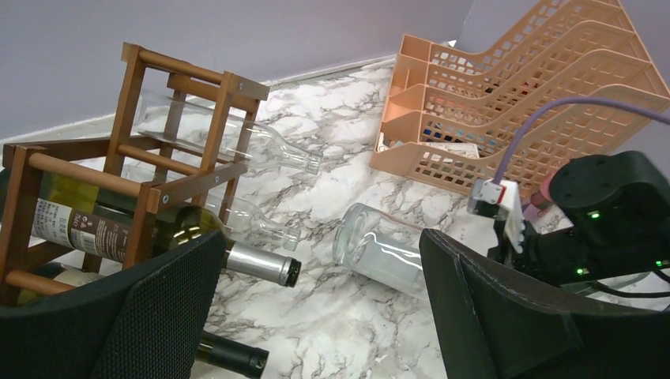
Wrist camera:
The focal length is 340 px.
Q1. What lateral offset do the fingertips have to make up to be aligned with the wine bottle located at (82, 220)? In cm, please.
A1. The lateral offset of the wine bottle located at (82, 220) from the gripper fingertips is 21.9cm to the left.

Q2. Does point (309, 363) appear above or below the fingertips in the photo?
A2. Point (309, 363) appears below the fingertips in the photo.

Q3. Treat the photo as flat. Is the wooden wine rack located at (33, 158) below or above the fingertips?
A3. In the photo, the wooden wine rack located at (33, 158) is above the fingertips.

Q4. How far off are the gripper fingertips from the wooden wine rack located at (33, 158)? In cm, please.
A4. Measured at the fingertips, my distance to the wooden wine rack is 27.3cm.

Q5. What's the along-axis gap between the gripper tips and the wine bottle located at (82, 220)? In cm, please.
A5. Along where the gripper points, the separation between its tips and the wine bottle located at (82, 220) is 9.5cm.

